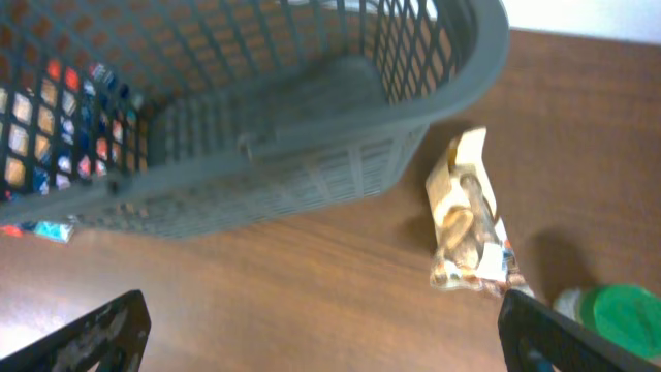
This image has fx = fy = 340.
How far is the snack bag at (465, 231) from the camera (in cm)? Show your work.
True size ~ 16.9 cm
Opposite edges: (444, 155), (481, 289)
Apparent size = sqrt((481 - 444)**2 + (289 - 155)**2) = 139 px
Distance = focal length * true size / apparent size = 340 * 16.9 / 139 = 41.3 cm
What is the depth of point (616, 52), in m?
0.493
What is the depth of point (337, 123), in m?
0.194
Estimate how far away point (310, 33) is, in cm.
48.0
